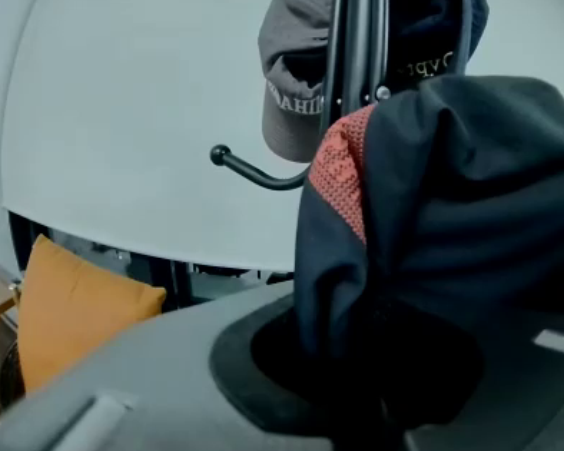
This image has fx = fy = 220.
1. Guess how far the point at (148, 258) is from the lens. (in inches)
27.1 inches
2. Looking at this photo, what's the depth of the point at (428, 272), in inches?
3.5 inches
3. Which is at less depth: the point at (259, 80) or the point at (430, 272)?
The point at (430, 272)
4. From the viewpoint of this shot, is the point at (424, 202) under 1.3 inches away? Return a boolean.
False
5. What is the depth value of the point at (513, 133), in inches?
2.0 inches
